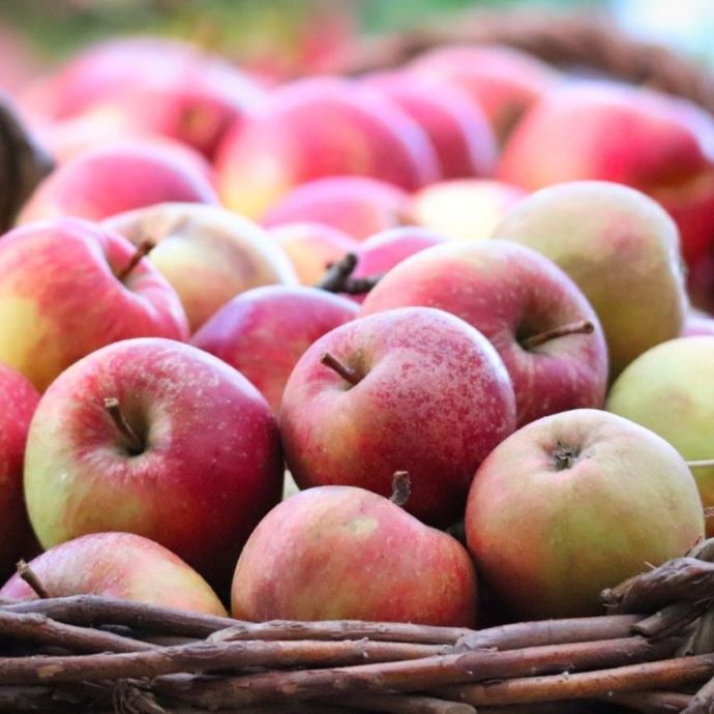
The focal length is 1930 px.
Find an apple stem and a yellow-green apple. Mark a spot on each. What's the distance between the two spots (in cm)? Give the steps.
Apple stem: at (559, 333), depth ≈ 57.5 cm
Yellow-green apple: at (153, 453), depth ≈ 53.9 cm
Gap in the image plane ≈ 12.2 cm
Depth gap = 57.5 - 53.9 = 3.6 cm
Distance = sqrt(gap in the image plane^2 + depth gap^2) = sqrt(12.2^2 + 3.6^2) = 12.7 cm
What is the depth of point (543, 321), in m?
0.586
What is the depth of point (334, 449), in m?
0.530
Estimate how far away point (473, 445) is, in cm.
53.1
